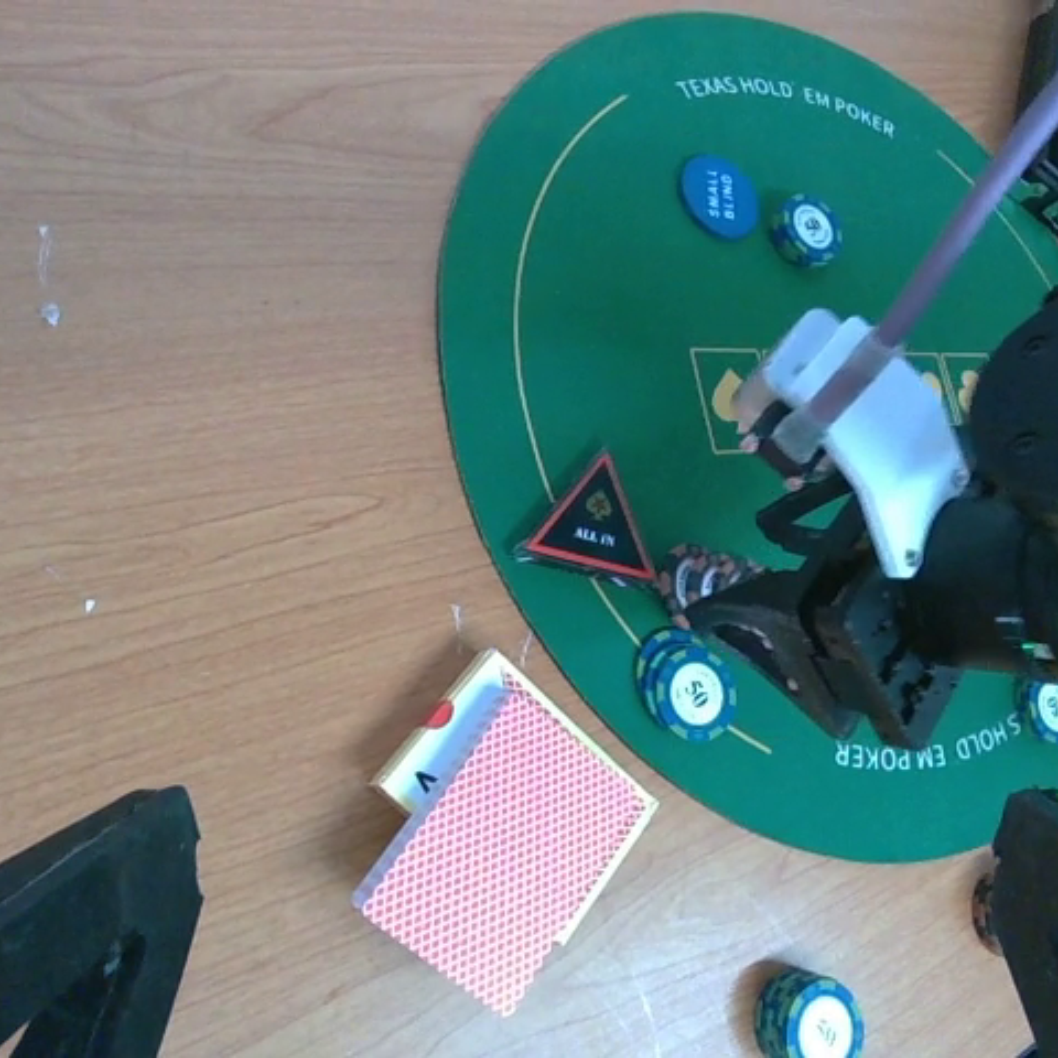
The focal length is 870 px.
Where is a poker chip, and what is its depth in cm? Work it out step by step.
Pixel: (805, 1012)
Endpoints: (754, 1013), (860, 1013)
Size in the image = 860 - 754 = 106 px
True size ≈ 4.4 cm
Depth = focal length * true size / size in the image = 870 * 4.4 / 106 = 36.1 cm
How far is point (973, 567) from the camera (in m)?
0.26
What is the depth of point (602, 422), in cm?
39.5
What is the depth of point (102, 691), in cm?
28.4
